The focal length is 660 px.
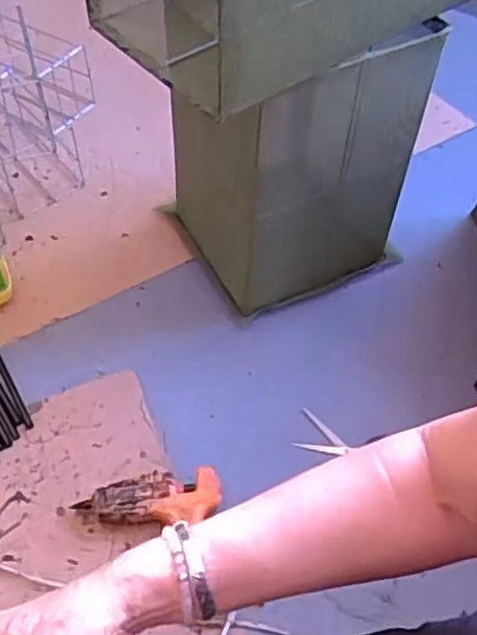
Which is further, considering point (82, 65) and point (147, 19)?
point (82, 65)

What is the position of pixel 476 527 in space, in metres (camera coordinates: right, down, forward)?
(0.142, 0.126, 0.418)

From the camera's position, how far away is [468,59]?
1310 mm

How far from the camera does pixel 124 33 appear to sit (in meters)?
0.793

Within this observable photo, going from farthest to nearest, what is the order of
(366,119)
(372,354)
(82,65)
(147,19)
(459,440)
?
1. (82,65)
2. (372,354)
3. (366,119)
4. (147,19)
5. (459,440)

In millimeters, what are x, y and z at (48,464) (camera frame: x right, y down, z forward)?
(-256, 196, 879)

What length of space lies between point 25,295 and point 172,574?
764 mm

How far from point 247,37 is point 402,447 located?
16.21 inches

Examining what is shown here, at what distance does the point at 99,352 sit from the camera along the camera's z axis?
0.982m

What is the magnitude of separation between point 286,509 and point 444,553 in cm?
10.2

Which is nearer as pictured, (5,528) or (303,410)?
(5,528)

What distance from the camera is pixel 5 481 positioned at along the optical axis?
863 mm

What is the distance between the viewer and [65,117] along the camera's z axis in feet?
4.313

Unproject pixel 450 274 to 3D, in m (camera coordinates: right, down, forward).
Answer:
(0.346, -0.074, 1.110)

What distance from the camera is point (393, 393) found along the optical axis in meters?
0.969

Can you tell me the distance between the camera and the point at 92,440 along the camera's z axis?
35.49 inches

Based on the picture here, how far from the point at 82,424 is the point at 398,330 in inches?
19.63

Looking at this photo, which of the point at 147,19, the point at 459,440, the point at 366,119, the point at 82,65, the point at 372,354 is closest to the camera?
the point at 459,440

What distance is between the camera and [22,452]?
888mm

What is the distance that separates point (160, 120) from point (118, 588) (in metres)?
1.103

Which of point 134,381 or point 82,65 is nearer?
point 134,381

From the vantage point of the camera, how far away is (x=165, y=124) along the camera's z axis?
1.321 metres

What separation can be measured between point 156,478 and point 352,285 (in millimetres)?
448
